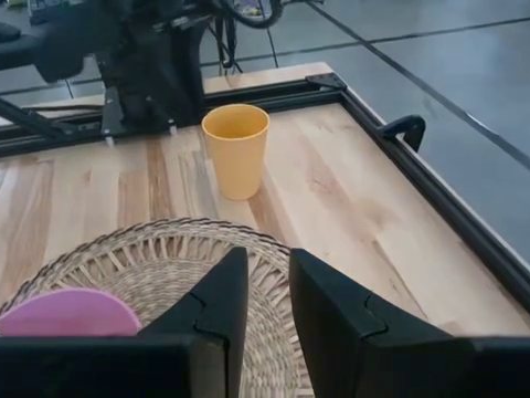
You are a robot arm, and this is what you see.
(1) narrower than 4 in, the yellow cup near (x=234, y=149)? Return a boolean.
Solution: true
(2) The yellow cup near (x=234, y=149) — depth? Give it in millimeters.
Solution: about 418 mm
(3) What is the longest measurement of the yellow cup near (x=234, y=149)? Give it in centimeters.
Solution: about 12.2 cm
